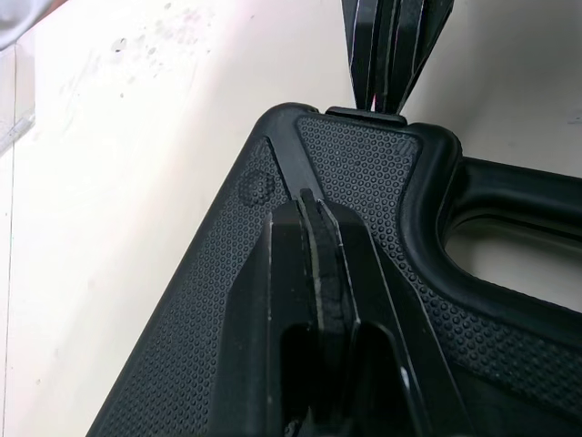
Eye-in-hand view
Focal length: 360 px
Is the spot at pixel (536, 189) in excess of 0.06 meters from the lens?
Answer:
Yes
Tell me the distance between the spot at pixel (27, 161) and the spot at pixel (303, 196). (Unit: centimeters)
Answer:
They're about 35.2 centimeters apart.
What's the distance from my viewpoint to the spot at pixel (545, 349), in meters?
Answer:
Looks like 0.070 meters.
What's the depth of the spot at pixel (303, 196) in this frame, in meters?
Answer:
Somewhere near 0.101 meters.
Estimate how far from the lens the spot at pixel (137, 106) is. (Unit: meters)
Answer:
About 0.287 meters.
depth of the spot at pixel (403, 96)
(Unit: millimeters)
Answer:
Approximately 117 millimeters.
